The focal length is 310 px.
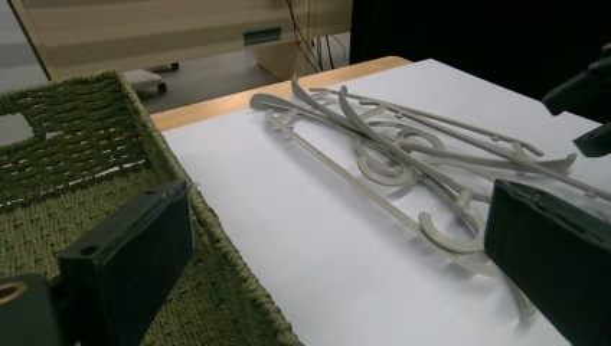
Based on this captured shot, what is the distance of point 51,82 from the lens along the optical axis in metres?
0.276

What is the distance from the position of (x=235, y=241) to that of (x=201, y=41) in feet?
4.360

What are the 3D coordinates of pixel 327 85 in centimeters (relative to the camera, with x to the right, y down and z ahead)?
(4.2, -16.9, 60.5)

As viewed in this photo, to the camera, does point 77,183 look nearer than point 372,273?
No

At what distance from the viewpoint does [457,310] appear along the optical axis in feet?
0.823

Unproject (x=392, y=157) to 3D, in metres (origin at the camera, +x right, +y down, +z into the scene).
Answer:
(0.111, -0.019, 0.402)

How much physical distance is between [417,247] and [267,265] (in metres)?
0.143

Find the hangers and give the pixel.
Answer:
(402, 152)

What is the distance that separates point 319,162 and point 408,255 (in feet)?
0.519

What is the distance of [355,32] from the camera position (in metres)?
1.546

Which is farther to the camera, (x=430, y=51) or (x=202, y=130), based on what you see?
(x=430, y=51)

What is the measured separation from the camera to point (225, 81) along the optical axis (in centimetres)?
196.1

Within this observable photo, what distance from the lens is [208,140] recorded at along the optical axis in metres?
0.420

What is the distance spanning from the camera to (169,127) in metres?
0.463

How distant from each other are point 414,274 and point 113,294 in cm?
26.1

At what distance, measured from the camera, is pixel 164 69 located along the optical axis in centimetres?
205.6

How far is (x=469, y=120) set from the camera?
493 millimetres

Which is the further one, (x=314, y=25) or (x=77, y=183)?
(x=314, y=25)
